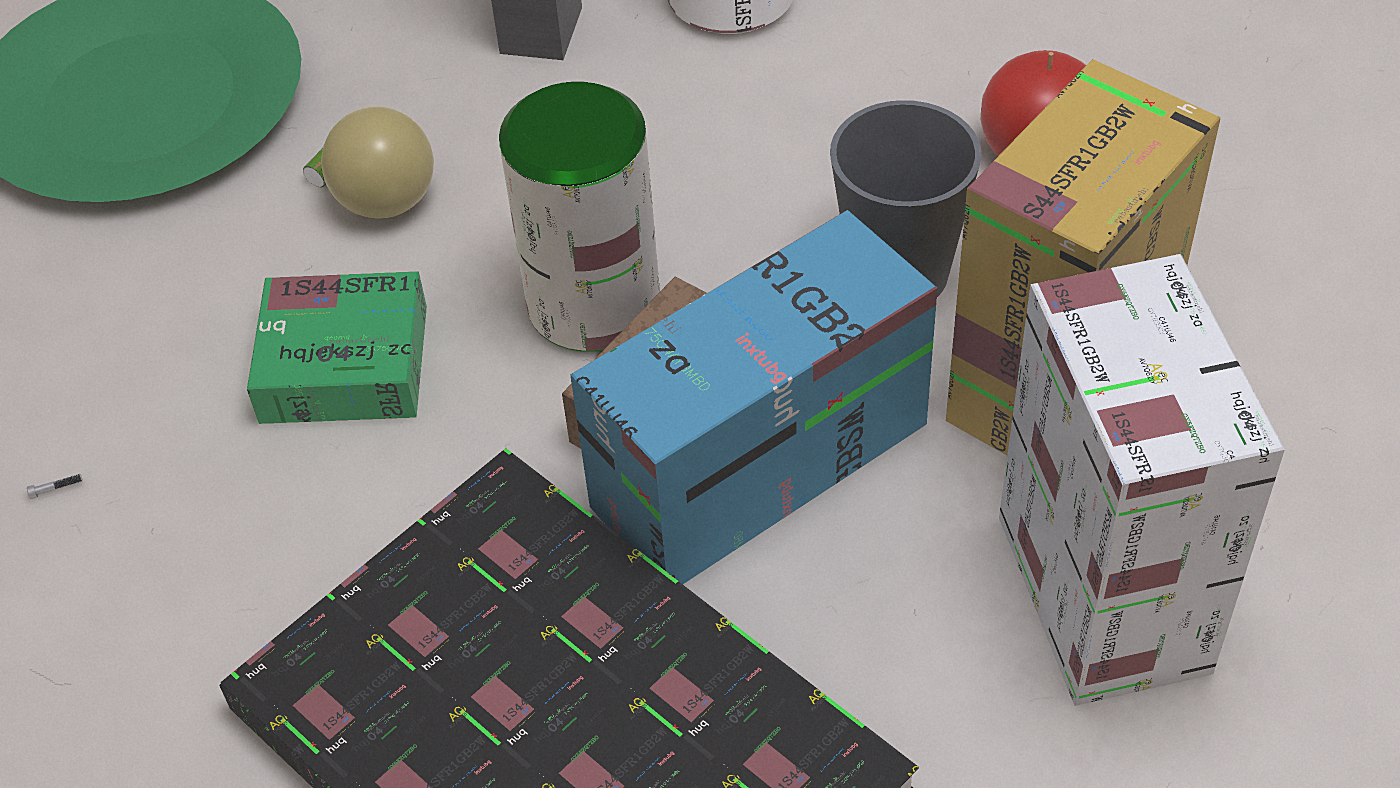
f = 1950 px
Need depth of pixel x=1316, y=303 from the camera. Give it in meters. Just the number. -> 0.946
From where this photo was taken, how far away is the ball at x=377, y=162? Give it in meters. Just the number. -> 0.966
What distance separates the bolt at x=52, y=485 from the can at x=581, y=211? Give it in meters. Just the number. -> 0.279
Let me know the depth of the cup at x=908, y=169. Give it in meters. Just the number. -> 0.951
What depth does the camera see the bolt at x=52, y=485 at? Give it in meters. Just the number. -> 0.903
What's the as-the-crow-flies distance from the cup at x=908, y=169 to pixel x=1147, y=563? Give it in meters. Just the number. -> 0.284
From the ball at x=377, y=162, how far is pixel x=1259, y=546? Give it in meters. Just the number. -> 0.459
